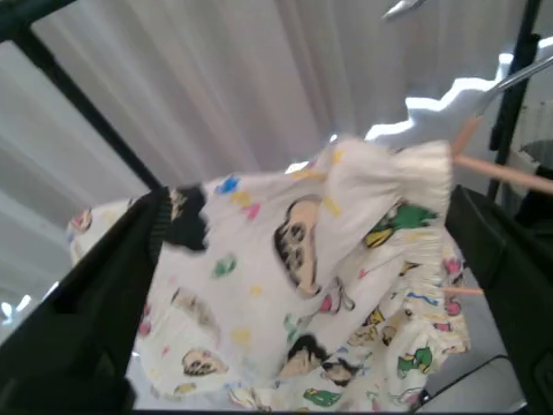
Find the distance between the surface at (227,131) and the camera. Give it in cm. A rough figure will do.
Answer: 130
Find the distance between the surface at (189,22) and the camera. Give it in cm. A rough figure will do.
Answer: 95
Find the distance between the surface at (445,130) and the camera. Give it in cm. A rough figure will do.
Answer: 148
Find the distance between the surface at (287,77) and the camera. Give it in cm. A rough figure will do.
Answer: 119
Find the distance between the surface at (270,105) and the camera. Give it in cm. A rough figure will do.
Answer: 127
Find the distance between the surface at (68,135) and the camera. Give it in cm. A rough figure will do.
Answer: 107
